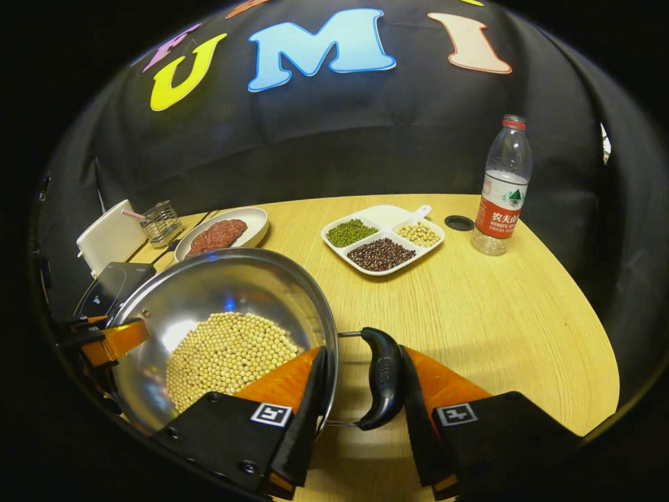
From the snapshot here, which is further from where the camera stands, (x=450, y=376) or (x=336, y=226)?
(x=336, y=226)

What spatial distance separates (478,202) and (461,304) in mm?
340

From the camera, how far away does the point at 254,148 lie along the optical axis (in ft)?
1.626

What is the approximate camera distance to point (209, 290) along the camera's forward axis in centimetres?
23.8

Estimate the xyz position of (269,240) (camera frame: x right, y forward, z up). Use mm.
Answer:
(-121, 403, 21)

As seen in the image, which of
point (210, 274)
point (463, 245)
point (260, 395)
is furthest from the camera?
point (463, 245)

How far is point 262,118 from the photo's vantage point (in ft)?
1.444

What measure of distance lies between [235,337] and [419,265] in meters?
0.246

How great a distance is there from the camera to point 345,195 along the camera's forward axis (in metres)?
0.542

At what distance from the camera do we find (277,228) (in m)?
0.442

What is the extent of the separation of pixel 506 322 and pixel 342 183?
0.472m

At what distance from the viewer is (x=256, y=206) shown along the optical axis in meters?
0.580

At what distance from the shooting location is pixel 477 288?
22.5 centimetres

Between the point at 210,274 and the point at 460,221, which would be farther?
the point at 460,221

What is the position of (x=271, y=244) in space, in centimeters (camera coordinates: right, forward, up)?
(-11.4, 39.3, 1.4)

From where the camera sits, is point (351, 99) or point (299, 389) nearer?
point (299, 389)

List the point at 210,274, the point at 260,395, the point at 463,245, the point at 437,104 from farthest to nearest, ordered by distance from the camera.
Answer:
the point at 437,104 → the point at 463,245 → the point at 210,274 → the point at 260,395

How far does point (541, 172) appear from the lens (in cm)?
36.1

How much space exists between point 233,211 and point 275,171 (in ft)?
0.523

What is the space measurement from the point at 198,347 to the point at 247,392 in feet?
0.543

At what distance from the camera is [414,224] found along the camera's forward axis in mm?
352

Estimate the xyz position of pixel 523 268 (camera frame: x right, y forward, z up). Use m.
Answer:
(0.263, 0.230, -0.027)

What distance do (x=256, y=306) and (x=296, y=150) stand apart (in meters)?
0.427
